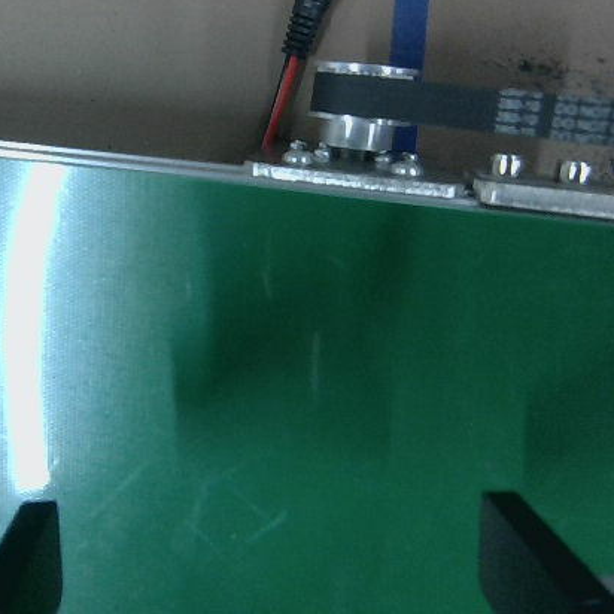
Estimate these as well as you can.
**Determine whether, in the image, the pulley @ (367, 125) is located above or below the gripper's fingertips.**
In the image, the pulley @ (367, 125) is above the gripper's fingertips.

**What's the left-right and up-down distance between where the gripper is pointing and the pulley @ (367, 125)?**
I'd say 3 cm to the right and 9 cm up.

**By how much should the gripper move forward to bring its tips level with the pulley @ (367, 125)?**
Something like 2 cm.

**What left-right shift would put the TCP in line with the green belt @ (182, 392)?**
2 cm to the left.

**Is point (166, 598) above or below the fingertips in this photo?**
Point (166, 598) appears below the fingertips in the photo.

